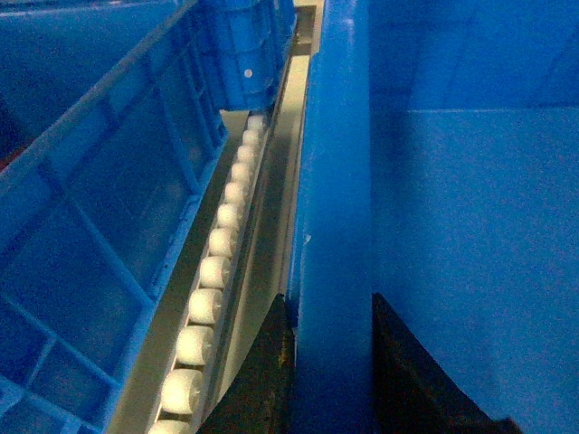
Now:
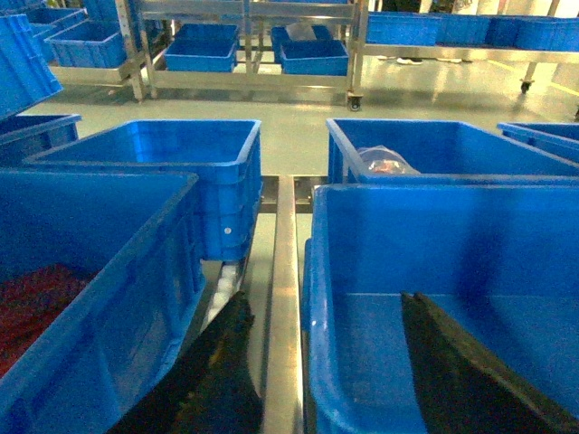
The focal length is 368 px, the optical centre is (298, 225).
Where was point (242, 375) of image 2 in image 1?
on the gripper
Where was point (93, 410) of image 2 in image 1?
[89, 269]
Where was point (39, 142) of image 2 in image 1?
out of view
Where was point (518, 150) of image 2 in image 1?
out of view
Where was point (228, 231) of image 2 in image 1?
[249, 73]
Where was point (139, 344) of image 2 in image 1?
[144, 202]
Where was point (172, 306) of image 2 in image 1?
[185, 162]
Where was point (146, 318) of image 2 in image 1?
[148, 175]
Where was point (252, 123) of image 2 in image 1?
out of view
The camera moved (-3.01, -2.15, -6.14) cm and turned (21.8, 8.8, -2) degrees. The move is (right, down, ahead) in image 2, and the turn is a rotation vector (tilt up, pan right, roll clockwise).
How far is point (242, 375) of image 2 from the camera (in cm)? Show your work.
Same point in image 1: it moves with the camera, so can't triangulate
Depth by eye ≈ 9.2 cm
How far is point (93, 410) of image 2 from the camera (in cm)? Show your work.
Same point in image 1: (89, 269)
Lens distortion: small
With the camera's turn undone = (89, 269) rotated by (-21.8, -8.8, 2) degrees = (-36, 431)
Parallax in x = -36 - 93 = -129 px
Pixels from centre = -36 - 298 = -334 px
Depth = (focal length * move right - pixels from centre * move ahead) / parallax = (368 * (-3.01) - (-334) * (-6.14)) / (-129) = (-1107.68 - 2050.76) / (-129) = -3158.44 / (-129) = 24.5 cm
